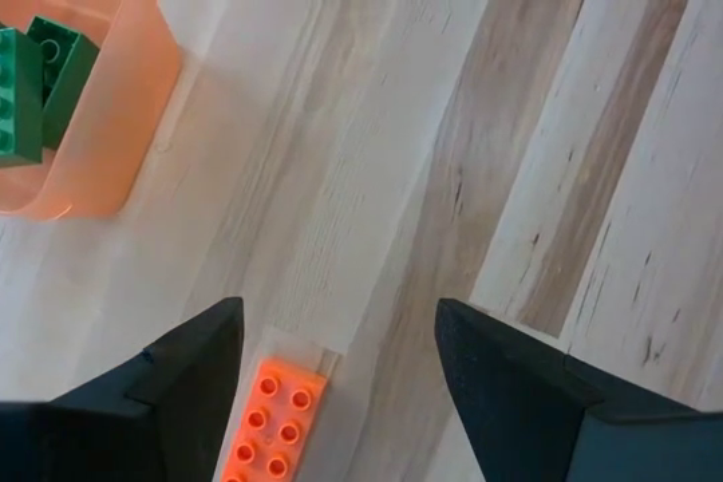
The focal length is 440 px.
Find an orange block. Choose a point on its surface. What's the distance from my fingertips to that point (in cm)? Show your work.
Where the fingertips would meet: at (348, 321), depth ~ 11.0 cm
Orange block: at (272, 427), depth ~ 20.1 cm
Ahead = object depth - fingertip depth = 20.1 - 11.0 = 9.1 cm
Right of the fingertips ~ -2.7 cm
Down from the fingertips ~ 6.6 cm
Straight-line distance = sqrt(ahead**2 + right**2 + down**2) = sqrt(9.1**2 + (-2.7)**2 + 6.6**2) = 11.6 cm
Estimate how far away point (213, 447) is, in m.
0.08
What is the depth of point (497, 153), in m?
0.21
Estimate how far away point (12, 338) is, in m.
0.24
